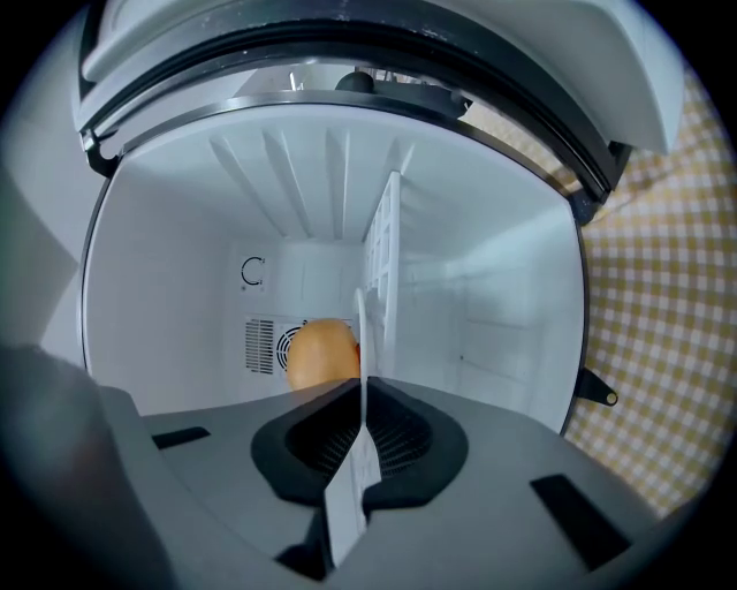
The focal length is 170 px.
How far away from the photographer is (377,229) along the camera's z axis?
0.162 meters

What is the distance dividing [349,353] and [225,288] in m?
0.247

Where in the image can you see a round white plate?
(348, 502)

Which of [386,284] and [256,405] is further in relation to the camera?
[386,284]

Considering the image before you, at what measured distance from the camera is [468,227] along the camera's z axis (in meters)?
0.186

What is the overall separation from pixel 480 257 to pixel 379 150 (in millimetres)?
221

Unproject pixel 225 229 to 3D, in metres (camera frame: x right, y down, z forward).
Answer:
(-0.210, -0.092, 0.205)

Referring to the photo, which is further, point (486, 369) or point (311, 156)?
point (486, 369)

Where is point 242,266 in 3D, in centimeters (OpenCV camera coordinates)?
(-20.5, -4.2, 24.7)

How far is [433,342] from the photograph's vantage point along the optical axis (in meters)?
0.284

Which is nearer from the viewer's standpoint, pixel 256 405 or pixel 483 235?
pixel 256 405

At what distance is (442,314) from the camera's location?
290mm

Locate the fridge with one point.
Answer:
(173, 266)

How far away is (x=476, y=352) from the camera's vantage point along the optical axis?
0.775 feet

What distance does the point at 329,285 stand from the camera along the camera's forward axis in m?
0.269

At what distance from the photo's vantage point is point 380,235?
146 mm

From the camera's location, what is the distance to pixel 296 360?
13.0cm

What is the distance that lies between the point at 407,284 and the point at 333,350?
7.55 inches

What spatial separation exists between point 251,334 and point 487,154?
1.151 ft
